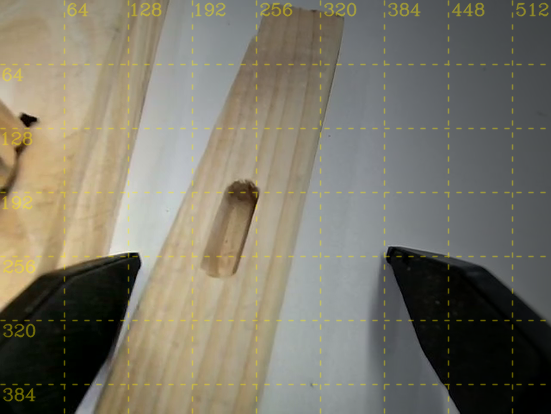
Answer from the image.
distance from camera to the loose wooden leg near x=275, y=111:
9.7 cm
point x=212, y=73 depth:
13.4 cm
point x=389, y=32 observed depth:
14.3 cm
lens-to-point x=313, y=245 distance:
10.5 cm
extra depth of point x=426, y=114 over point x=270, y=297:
5.0 cm
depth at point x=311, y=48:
10.4 cm
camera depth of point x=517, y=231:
10.6 cm
